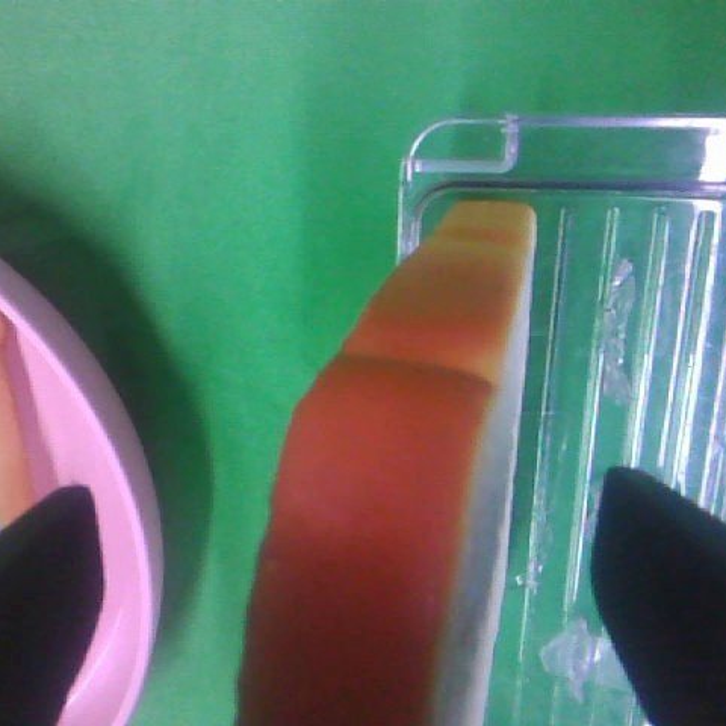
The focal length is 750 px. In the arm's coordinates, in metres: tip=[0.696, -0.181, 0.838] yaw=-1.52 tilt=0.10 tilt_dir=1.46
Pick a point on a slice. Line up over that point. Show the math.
Slice: at (372, 623)
Spot straight below the gripper: (362, 340)
Offset right in the image: about 0.006 m
Offset up in the image: about 0.021 m, ignoring height (the point only appears below the landing spot because of the viewpoint)
Image right, in the arm's axes = (cos(yaw), sin(yaw)) = (cos(-1.52), sin(-1.52)) = (0.051, -0.999)
Image up, in the arm's axes = (-sin(yaw), cos(yaw)) = (0.999, 0.051)
Move = offset right * image right + offset up * image up = 0.006 * (0.051, -0.999) + 0.021 * (0.999, 0.051) = (0.021, -0.005) m
New position = tip + move = (0.696, -0.181) + (0.021, -0.005) = (0.717, -0.186) m
Distance to move = sqrt(0.021^2 + (-0.005)^2) = 0.022 m
Lined up already (within 0.02 m)? 0.022 >= 0.02, so no
